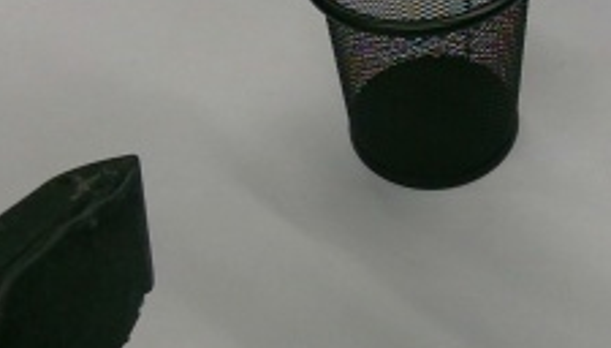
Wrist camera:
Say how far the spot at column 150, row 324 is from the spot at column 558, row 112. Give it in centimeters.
20.7 cm.
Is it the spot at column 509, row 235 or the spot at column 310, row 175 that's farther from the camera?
The spot at column 310, row 175.
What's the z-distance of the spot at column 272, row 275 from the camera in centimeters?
25.7 cm.
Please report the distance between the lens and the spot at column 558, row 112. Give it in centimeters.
27.4 cm.
